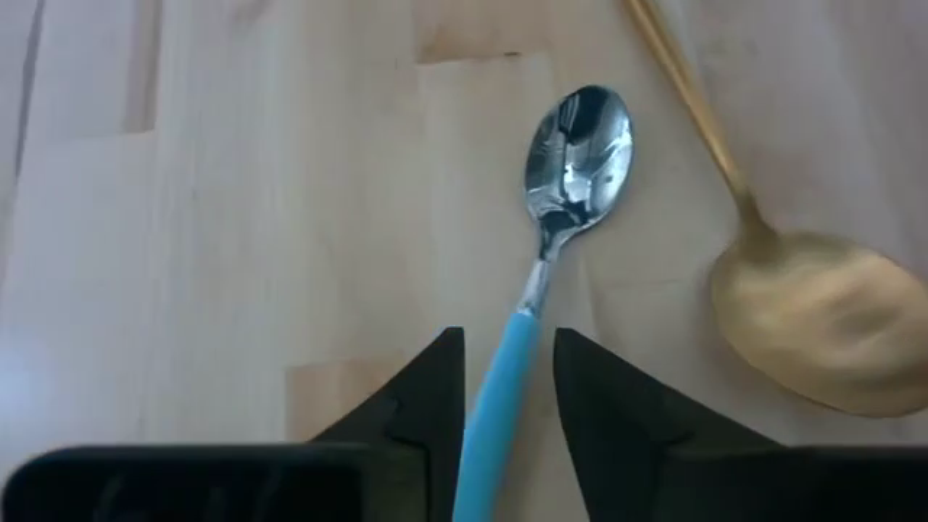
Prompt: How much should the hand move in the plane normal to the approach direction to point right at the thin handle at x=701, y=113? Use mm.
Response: 60 mm right and 50 mm up.

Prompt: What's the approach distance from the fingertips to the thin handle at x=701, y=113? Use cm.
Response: 5.3 cm.

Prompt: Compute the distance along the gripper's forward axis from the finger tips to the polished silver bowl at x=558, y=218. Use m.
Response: 0.033 m.

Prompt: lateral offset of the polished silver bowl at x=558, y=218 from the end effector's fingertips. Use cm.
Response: 1.5 cm right.

